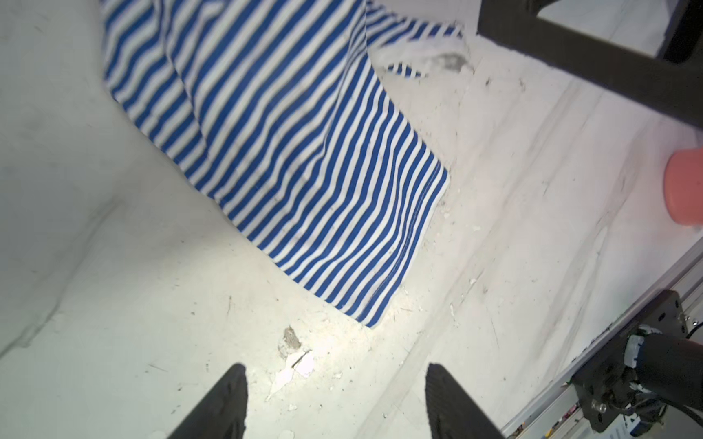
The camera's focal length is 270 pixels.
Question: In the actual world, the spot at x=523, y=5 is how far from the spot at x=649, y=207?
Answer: 41.3 centimeters

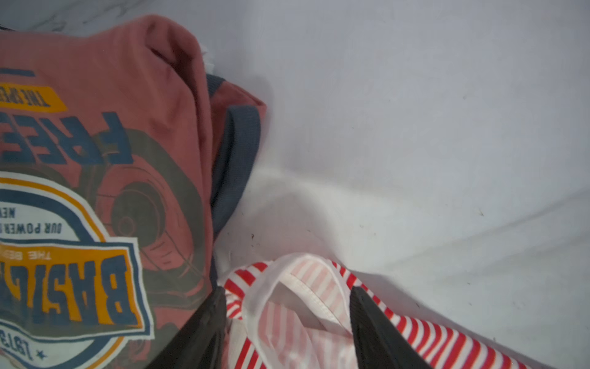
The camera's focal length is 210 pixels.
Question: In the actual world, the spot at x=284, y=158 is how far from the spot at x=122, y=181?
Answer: 9.5 centimeters

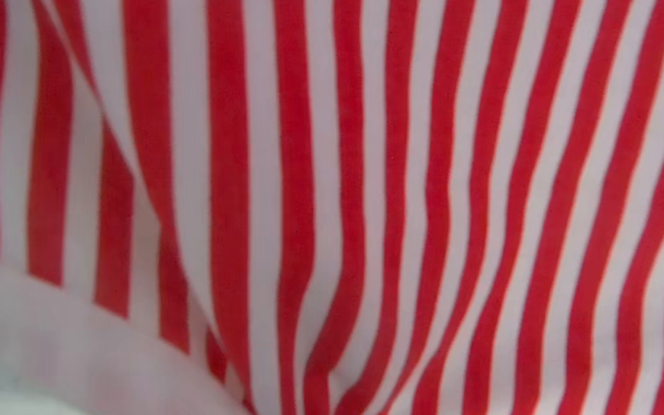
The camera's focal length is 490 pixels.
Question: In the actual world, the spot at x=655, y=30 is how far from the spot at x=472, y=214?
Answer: 4.5 centimeters

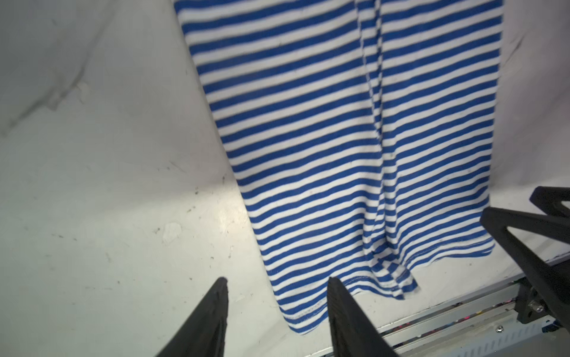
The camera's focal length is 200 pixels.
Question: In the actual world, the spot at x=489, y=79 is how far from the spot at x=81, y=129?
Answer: 28.1 centimeters

